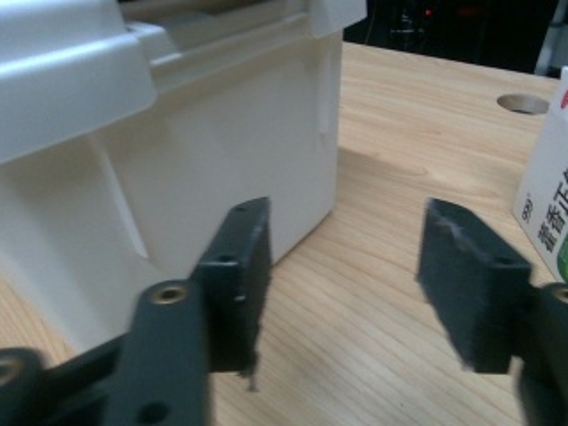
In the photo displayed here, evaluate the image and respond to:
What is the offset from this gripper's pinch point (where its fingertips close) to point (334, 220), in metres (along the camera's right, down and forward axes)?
(0.016, -0.001, 0.131)

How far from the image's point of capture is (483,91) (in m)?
0.384

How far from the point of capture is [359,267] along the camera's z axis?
0.691 ft

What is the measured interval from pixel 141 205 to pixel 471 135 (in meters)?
0.283

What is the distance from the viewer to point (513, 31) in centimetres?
136.8

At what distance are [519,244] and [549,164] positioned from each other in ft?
0.160

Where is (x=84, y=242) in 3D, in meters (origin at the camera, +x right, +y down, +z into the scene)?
(-0.058, 0.009, 0.116)

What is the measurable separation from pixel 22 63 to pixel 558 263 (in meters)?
0.229

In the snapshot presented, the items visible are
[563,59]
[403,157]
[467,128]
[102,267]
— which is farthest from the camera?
[563,59]

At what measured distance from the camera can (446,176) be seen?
27.1 centimetres

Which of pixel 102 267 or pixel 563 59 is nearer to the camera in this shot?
pixel 102 267

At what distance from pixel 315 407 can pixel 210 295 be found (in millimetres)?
106

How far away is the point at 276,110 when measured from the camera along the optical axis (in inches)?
6.25

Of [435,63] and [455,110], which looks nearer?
[455,110]

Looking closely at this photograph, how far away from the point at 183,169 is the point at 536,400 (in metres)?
0.114

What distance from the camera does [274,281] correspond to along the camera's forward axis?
208 millimetres

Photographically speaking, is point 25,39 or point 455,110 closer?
point 25,39

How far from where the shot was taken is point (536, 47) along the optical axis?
4.469 feet

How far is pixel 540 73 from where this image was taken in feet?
4.540

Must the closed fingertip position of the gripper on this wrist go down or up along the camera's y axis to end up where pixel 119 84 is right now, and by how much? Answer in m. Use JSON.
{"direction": "up", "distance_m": 0.039}

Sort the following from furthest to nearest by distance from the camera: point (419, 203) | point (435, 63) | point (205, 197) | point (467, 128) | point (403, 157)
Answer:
point (435, 63) > point (467, 128) > point (403, 157) > point (419, 203) > point (205, 197)

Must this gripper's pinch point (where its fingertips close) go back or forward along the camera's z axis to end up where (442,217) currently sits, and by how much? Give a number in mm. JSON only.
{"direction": "back", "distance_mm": 24}

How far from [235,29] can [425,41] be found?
1.811m

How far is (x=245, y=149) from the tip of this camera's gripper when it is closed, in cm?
6.1

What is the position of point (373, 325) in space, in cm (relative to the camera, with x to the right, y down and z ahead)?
(4.3, 5.4, 18.1)

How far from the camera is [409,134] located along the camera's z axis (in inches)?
12.76

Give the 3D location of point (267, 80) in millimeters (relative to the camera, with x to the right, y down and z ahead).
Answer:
(-6, -50, 147)
